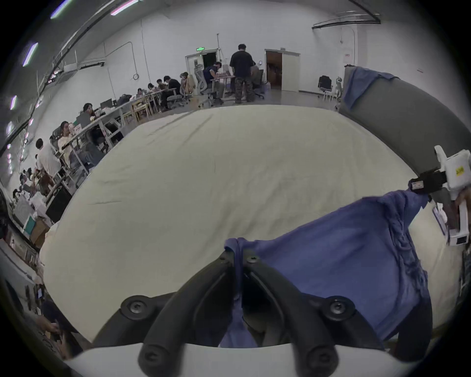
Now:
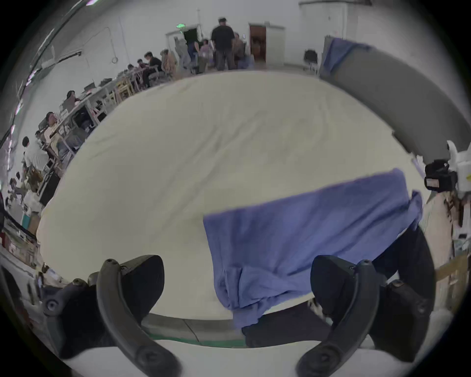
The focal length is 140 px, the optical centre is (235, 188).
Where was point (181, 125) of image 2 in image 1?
[188, 193]
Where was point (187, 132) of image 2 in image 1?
[194, 207]
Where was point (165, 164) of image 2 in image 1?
[167, 255]
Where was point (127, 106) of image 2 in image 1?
[137, 138]
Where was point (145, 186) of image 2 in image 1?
[147, 278]
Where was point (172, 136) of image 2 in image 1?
[177, 210]
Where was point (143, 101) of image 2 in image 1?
[153, 136]
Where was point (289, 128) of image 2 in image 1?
[318, 209]
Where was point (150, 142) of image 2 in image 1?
[152, 211]
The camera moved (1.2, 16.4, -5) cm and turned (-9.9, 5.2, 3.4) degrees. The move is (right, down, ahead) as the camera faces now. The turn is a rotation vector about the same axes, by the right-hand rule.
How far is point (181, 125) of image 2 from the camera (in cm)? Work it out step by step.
In image 1: (188, 193)
Lens distortion: too large to triangulate
Depth ≈ 40.2 cm
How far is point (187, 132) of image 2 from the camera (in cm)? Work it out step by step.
In image 1: (194, 207)
Lens distortion: too large to triangulate
Depth ≈ 37.6 cm
